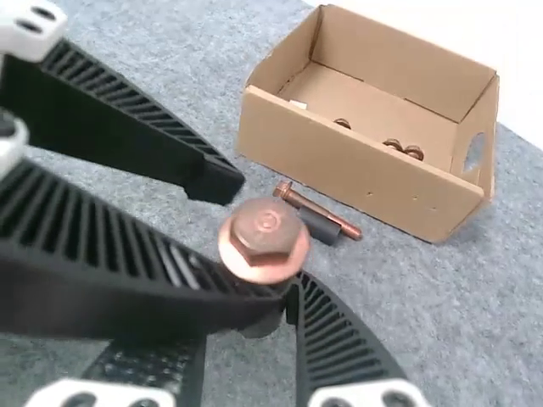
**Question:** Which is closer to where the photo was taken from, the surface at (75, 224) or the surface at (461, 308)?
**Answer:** the surface at (75, 224)

